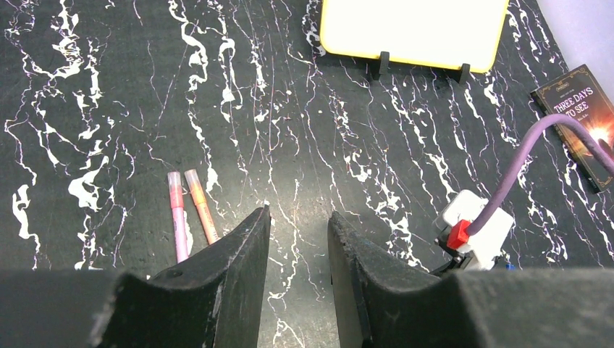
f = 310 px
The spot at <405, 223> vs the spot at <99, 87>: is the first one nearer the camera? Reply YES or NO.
NO
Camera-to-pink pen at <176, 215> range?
323 millimeters
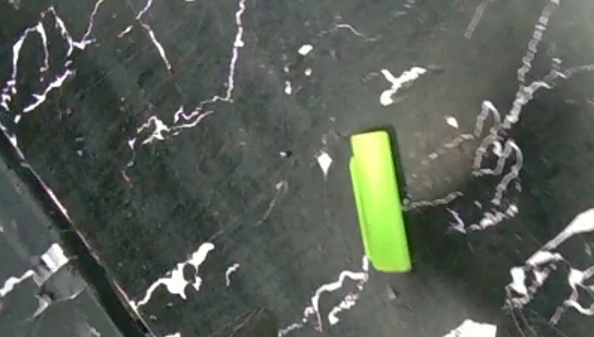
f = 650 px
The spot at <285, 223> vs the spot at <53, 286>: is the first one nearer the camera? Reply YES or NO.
YES
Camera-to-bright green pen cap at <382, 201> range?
192 millimeters
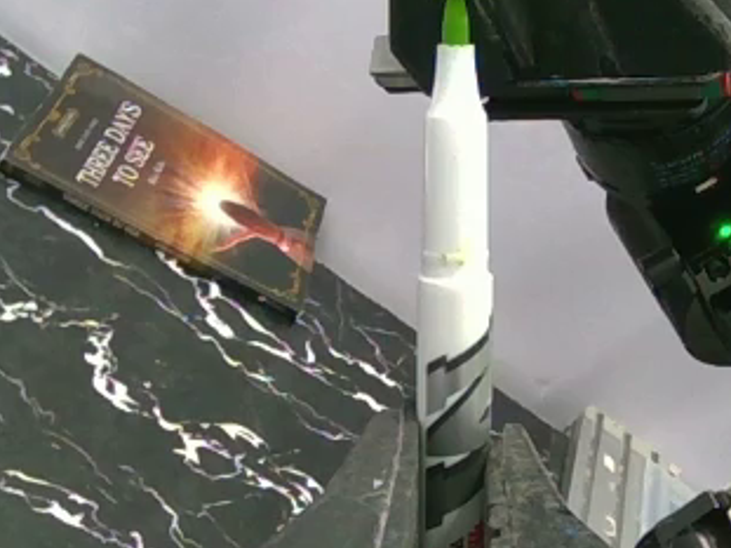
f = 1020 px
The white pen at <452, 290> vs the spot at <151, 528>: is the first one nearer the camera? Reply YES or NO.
YES
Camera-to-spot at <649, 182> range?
282 millimeters
